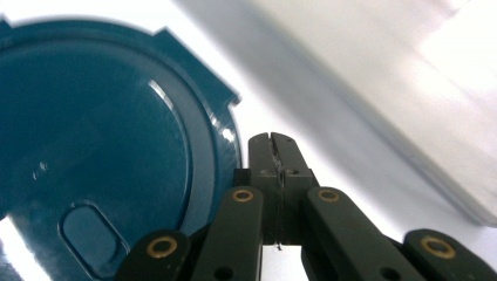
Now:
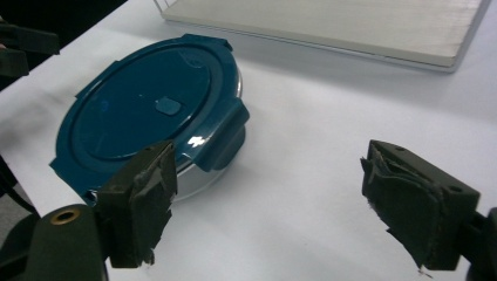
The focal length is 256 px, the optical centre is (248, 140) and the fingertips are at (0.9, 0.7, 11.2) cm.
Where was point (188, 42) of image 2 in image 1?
[165, 56]
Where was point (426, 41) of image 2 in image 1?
[481, 178]
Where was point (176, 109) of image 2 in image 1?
[105, 255]
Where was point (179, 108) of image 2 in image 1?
[113, 253]
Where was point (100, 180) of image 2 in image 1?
out of view
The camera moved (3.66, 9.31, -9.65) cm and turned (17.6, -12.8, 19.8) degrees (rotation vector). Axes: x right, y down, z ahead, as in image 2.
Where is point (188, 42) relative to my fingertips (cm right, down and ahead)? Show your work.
Same point in image 1: (165, 56)
Lens distortion: small
With the camera's turn undone = (165, 56) rotated by (-17.6, 12.8, -19.8) degrees = (218, 159)
Parallax in y = 159 - 42 = 117 px
Pixels from centre = 159 - 140 = 19 px
Depth = (focal length · move down - pixels from centre · move ahead) / parallax = (256 · 9.31 - 19 · (-9.65)) / 117 = (2383.36 - (-183.35)) / 117 = 2566.71 / 117 = 21.9 cm
Right of the camera = (x - centre x) · depth / focal length = (188 - 248) · 21.9 / 256 = -5.1 cm
Down from the camera = (y - centre y) · depth / focal length = (42 - 140) · 21.9 / 256 = -8.4 cm
Offset = (right, down, depth) - fingertips = (-5.1, -8.4, 21.9) - (0.9, 0.7, 11.2) = (-6.0, -9.1, 10.7) cm
Between the fingers? no
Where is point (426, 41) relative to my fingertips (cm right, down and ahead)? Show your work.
Same point in image 1: (481, 178)
Lens distortion: small
With the camera's turn undone = (481, 178) rotated by (-17.6, 12.8, -19.8) degrees = (648, 160)
Parallax in x = 648 - 426 = 222 px
Pixels from centre = 648 - 248 = 400 px
Depth = (focal length · move right - pixels from centre · move ahead) / parallax = (256 · 3.66 - 400 · (-9.65)) / 222 = (936.96 - (-3860)) / 222 = 4796.96 / 222 = 21.6 cm
Right of the camera ≈ 15.2 cm
Down from the camera ≈ -8.4 cm
Offset = (right, down, depth) - fingertips = (15.2, -8.4, 21.6) - (0.9, 0.7, 11.2) = (14.3, -9.1, 10.4) cm
Between the fingers? no
